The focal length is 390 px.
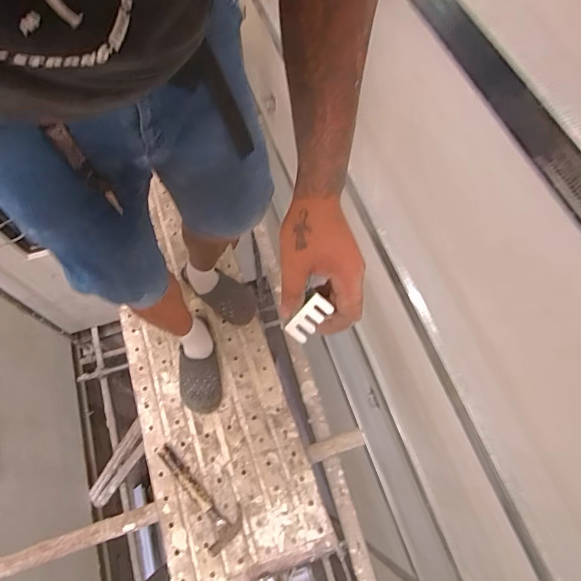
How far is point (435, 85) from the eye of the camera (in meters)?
0.648

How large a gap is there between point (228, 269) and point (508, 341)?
0.824 m

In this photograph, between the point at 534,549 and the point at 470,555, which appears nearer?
the point at 534,549

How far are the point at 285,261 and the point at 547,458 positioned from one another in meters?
0.566

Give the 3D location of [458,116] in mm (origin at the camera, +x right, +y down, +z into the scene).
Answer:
(258, -267, 616)

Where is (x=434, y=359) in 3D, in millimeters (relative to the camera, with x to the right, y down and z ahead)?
(257, 125, 721)

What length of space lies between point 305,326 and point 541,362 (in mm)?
390

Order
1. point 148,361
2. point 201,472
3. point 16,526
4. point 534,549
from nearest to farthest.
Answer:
1. point 534,549
2. point 201,472
3. point 148,361
4. point 16,526

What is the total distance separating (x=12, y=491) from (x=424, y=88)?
2.688 meters

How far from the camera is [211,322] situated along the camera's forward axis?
118.1 cm

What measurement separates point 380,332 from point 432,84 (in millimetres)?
701

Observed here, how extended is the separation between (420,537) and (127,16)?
4.936 feet

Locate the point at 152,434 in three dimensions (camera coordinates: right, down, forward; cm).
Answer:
(-37.1, 38.6, 104.9)

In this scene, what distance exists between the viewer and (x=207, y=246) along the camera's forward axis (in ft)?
3.136

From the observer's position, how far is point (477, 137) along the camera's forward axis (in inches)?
23.23

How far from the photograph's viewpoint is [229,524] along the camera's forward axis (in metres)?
0.953

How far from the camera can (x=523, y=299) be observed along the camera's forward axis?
0.577 metres

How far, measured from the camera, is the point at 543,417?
61.9 cm

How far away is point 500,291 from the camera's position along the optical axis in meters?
0.626

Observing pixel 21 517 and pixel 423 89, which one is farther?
pixel 21 517

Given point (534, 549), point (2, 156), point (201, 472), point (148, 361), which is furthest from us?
point (148, 361)

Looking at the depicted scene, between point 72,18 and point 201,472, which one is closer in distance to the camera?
point 72,18

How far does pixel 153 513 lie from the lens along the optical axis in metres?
1.018
